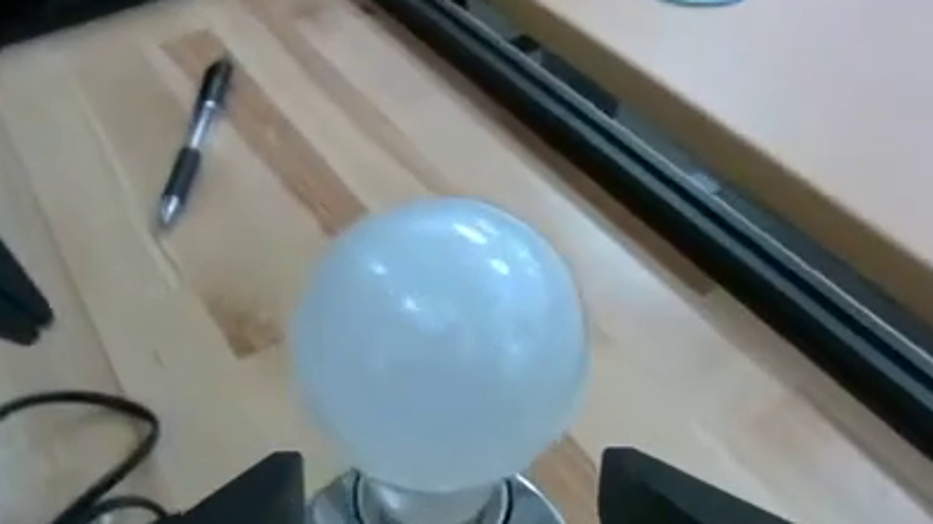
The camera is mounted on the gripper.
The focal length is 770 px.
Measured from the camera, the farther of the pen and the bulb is the pen.
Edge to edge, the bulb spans 5.2 cm.
